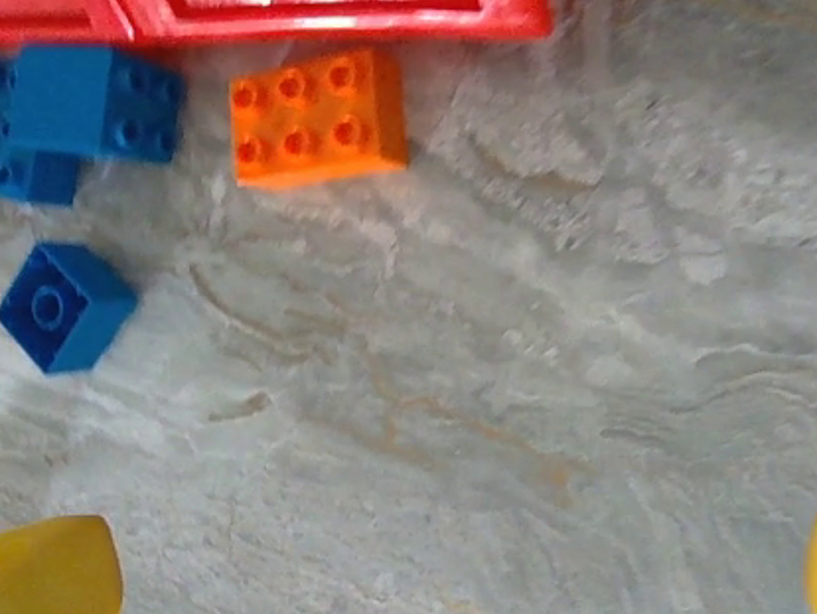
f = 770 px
If the arm must stay on the far side of the orange lego at (322, 119) from the blue brick at (68, 305), which side of the orange lego at (322, 119) should it be on, left or right?
right
If a robot misplaced the orange lego at (322, 119) onto the blue brick at (68, 305)'s location, which direction in the image fixes it, right or left?
right
